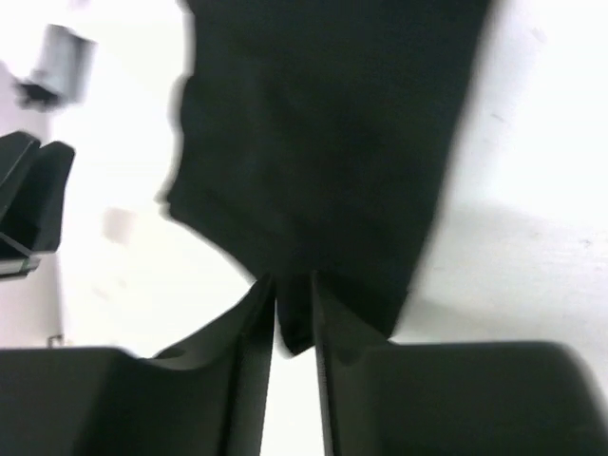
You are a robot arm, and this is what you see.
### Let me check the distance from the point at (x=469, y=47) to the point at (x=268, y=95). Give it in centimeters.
It's about 10.9 cm.

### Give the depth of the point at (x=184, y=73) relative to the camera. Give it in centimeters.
Its depth is about 28.7 cm.

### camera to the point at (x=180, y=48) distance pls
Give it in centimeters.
I'd say 29.1 cm.

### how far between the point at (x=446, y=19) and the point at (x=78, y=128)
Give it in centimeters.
They're about 50.3 cm apart.

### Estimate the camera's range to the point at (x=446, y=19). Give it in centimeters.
The depth is 14.4 cm.

